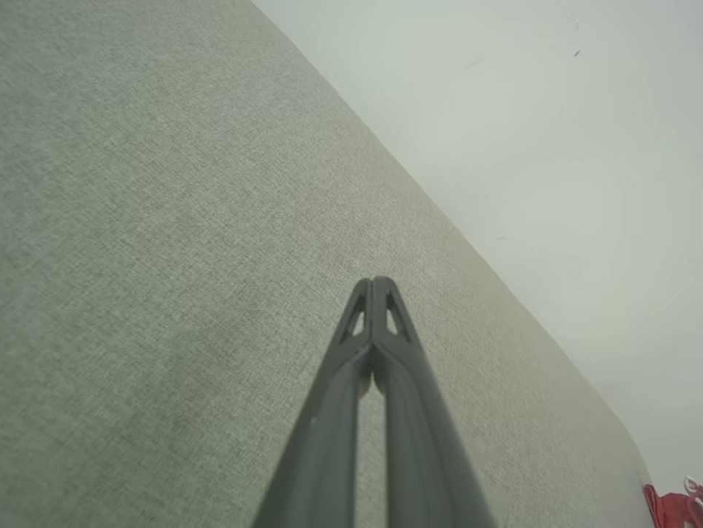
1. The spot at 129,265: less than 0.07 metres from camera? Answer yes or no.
No.
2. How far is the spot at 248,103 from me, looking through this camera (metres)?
About 0.261 metres.
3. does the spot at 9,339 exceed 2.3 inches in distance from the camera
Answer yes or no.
Yes.
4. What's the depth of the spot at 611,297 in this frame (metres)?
About 0.659 metres.
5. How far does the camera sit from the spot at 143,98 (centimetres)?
About 19.7 centimetres.
